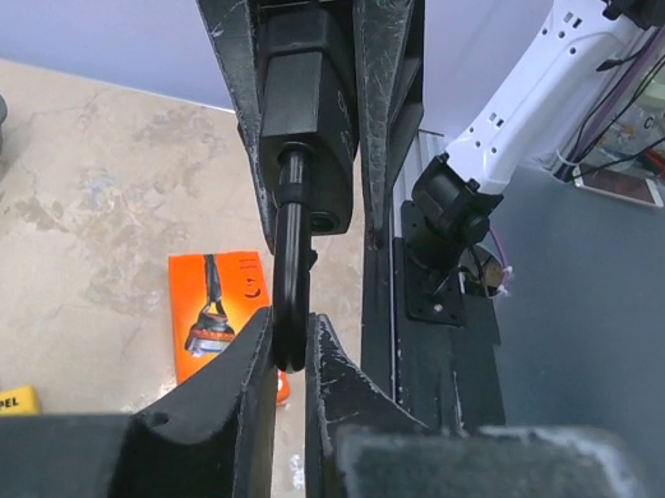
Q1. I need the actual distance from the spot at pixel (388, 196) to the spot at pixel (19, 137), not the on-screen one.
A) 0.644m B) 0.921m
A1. A

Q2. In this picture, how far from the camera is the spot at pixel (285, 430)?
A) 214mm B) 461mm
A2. B

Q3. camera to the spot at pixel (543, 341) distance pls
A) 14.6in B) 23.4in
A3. B

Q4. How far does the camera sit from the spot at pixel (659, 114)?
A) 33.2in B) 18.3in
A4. A

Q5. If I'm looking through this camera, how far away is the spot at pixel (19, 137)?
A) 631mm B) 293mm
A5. A

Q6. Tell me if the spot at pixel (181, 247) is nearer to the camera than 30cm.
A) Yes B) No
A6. B

